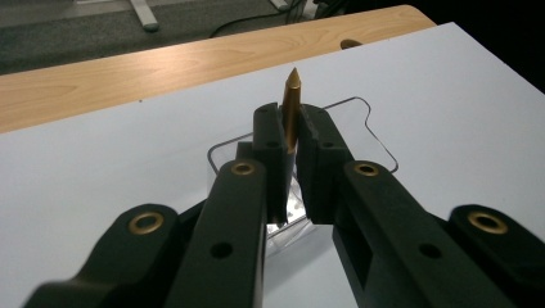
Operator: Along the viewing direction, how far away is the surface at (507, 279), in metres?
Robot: roughly 0.050 m
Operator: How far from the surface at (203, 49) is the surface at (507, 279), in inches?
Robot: roughly 15.9 in
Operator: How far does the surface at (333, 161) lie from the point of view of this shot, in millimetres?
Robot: roughly 86 mm
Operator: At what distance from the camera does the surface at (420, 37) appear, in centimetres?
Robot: roughly 49.2 cm
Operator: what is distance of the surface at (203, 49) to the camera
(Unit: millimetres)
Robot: roughly 389 mm
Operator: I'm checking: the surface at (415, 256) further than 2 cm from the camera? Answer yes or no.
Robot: yes
